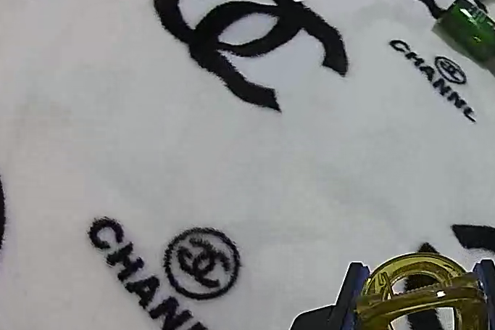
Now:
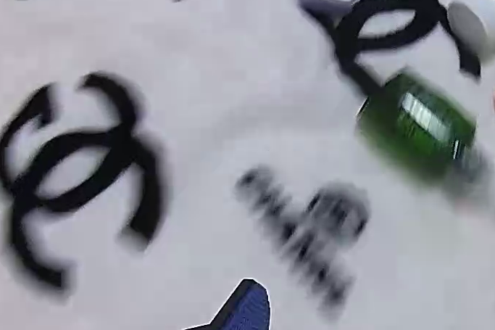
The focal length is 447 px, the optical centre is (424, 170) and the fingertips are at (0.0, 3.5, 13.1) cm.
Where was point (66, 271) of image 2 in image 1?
[273, 94]
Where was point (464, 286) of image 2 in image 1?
out of view
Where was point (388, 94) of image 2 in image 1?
[455, 9]
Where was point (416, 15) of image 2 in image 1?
out of view
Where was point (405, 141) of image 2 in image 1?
[471, 35]
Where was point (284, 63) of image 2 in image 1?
out of view
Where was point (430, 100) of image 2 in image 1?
[479, 14]
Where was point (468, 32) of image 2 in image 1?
out of view
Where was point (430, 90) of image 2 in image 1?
[475, 10]
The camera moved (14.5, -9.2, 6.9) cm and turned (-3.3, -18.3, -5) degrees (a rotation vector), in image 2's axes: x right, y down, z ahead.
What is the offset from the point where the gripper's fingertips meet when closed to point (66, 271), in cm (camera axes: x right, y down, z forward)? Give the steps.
In image 1: (273, 94)
Lens distortion: too large to triangulate
Estimated depth ≈ 13.6 cm
Right of the camera ≈ -14.7 cm
Down from the camera ≈ 4.2 cm
Offset = (right, down, depth) - fingertips = (-14.7, 4.2, 13.6) - (0.0, 3.5, 13.1) = (-14.7, 0.7, 0.5) cm
If I closed now, would that point be between the fingertips? no
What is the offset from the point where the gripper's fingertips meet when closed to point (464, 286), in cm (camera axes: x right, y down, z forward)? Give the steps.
In image 1: out of view, so can't triangulate
Estimated depth ≈ 18.9 cm
Right of the camera ≈ 1.8 cm
Down from the camera ≈ 5.1 cm
Offset = (right, down, depth) - fingertips = (1.8, 5.1, 18.9) - (0.0, 3.5, 13.1) = (1.8, 1.6, 5.8) cm
If I closed now, would that point be between the fingertips? no
